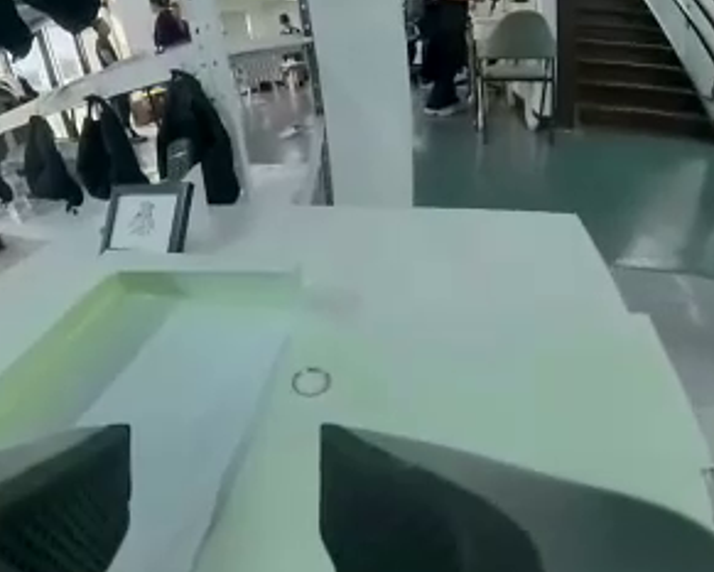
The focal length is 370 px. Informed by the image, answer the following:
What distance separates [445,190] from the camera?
188.3 cm

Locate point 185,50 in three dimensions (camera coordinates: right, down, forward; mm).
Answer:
(-264, -402, 502)

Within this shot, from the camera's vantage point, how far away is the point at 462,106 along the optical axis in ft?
10.124

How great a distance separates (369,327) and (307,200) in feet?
2.519

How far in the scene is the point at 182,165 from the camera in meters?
0.493

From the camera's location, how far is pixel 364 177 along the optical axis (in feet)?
3.585

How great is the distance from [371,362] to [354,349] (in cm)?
1.9

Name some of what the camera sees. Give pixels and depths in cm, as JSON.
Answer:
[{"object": "tray", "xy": [50, 342], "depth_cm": 25.0}, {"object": "sheet", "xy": [172, 440], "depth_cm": 23.1}]

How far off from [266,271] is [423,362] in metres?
0.148

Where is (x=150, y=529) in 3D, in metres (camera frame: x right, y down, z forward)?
(-0.111, 0.152, 0.180)

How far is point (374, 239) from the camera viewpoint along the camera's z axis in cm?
45.3

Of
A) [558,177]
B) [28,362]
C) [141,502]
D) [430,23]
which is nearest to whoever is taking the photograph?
[141,502]

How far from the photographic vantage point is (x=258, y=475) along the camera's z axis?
219 mm

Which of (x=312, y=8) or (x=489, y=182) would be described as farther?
(x=489, y=182)

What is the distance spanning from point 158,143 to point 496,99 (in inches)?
136.96

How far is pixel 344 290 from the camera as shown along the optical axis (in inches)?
14.71

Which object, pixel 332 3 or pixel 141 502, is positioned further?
pixel 332 3

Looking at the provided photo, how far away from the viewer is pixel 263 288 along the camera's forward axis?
1.087ft
